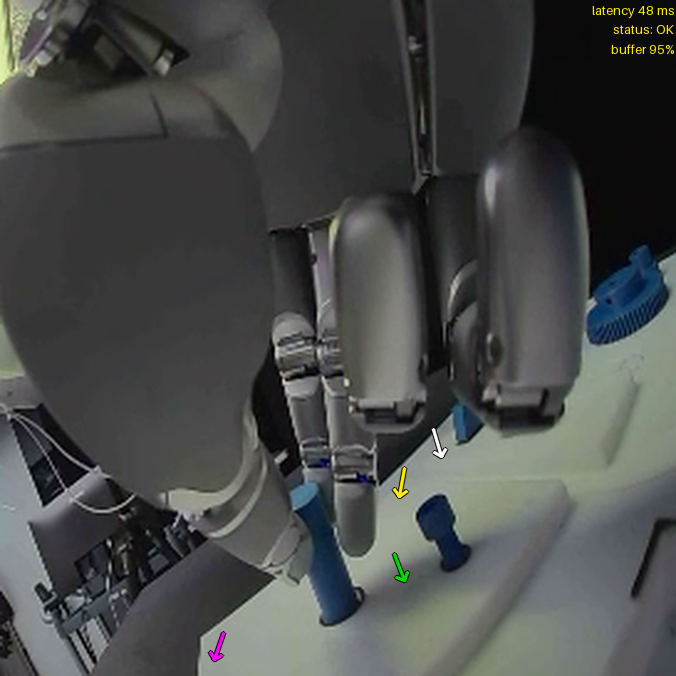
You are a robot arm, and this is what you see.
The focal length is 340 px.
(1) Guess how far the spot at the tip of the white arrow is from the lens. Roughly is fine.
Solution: 210 mm
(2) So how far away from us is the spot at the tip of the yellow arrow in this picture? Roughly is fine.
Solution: 201 mm
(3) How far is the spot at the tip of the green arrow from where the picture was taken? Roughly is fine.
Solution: 116 mm
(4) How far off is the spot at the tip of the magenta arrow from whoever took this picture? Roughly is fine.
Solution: 141 mm
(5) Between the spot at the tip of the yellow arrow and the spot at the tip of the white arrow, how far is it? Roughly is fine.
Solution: 35 mm
